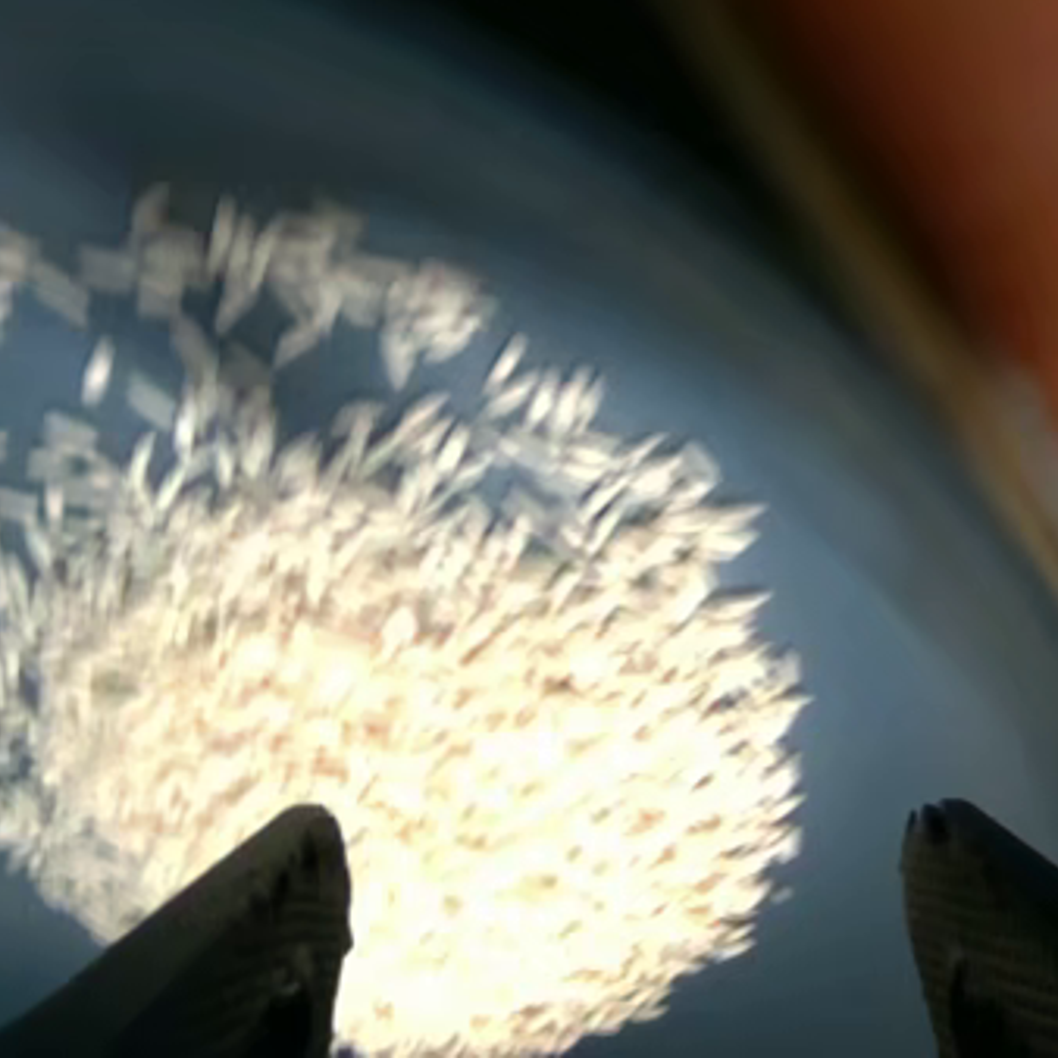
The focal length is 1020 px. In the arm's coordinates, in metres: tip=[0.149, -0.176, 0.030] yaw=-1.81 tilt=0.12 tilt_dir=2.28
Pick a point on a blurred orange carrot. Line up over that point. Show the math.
Blurred orange carrot: at (1031, 214)
Going straight down, the gripper lands at: (640, 619)
Offset right in the image ≈ 0.037 m
Offset up in the image ≈ 0.050 m
Image right, in the arm's axes = (cos(yaw), sin(yaw)) = (cos(-1.81), sin(-1.81)) = (-0.237, -0.972)
Image up, in the arm's axes = (-sin(yaw), cos(yaw)) = (0.972, -0.237)
Move = offset right · image right + offset up · image up = 0.037 · (-0.237, -0.972) + 0.050 · (0.972, -0.237) = (0.040, -0.048) m
Goal = tip + move = (0.149, -0.176) + (0.040, -0.048) = (0.189, -0.224) m
Distance to move = √(0.040² + (-0.048)²) = 0.062 m
Lined up to begin with (within 0.02 m)? 0.062 ≥ 0.02, so no
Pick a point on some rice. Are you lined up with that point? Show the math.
Rice: at (339, 683)
Going straight down, the gripper lands at: (640, 619)
Offset right in the image ≈ -0.039 m
Offset up in the image ≈ -0.012 m
Image right, in the arm's axes = (cos(yaw), sin(yaw)) = (cos(-1.81), sin(-1.81)) = (-0.237, -0.972)
Image up, in the arm's axes = (-sin(yaw), cos(yaw)) = (0.972, -0.237)
Move = offset right · image right + offset up · image up = -0.039 · (-0.237, -0.972) + (-0.012) · (0.972, -0.237) = (-0.002, 0.041) m
Goal = tip + move = (0.149, -0.176) + (-0.002, 0.041) = (0.147, -0.135) m
Distance to move = √((-0.002)² + 0.041²) = 0.041 m
Lined up (within 0.02 m)? 0.041 ≥ 0.02, so no
